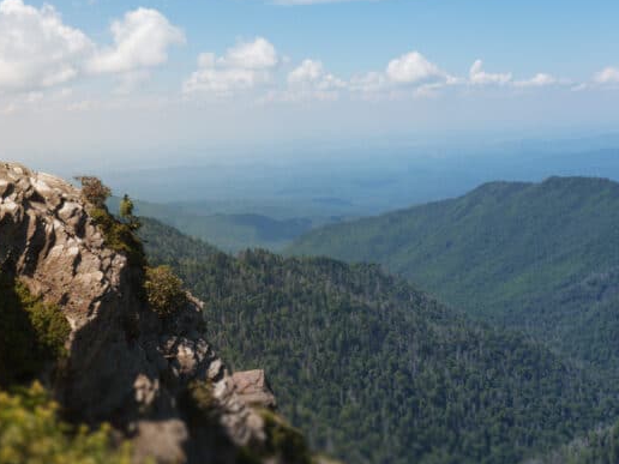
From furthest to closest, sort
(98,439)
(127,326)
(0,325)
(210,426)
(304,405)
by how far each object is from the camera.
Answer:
(127,326) → (0,325) → (304,405) → (210,426) → (98,439)

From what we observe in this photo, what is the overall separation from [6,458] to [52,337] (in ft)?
25.4

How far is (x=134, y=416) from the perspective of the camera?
7674 mm

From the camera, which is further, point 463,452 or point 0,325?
point 0,325

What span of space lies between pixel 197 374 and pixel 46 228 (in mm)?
5243

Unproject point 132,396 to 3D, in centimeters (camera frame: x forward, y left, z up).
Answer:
(848, 214, -200)

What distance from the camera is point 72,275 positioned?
14599 millimetres

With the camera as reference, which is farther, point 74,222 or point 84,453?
point 74,222

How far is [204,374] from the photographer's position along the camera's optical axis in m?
17.8

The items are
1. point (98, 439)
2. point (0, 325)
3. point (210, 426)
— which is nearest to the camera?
point (98, 439)

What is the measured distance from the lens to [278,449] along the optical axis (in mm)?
7116

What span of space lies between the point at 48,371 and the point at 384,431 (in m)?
6.90

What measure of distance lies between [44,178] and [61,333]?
6.86 metres

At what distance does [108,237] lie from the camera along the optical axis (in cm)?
1729

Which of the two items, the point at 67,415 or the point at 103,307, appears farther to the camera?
the point at 103,307

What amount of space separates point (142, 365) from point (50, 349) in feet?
5.52

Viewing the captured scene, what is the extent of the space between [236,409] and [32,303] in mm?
7103

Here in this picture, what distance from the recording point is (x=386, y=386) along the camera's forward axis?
215 ft

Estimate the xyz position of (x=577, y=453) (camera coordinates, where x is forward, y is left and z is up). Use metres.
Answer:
(8.03, -3.30, -2.73)

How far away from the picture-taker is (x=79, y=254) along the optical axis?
49.0 feet

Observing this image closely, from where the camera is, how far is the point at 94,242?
15.7 m

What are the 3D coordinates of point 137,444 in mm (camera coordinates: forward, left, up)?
(6451, 1577, -1966)

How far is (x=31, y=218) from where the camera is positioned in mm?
15367
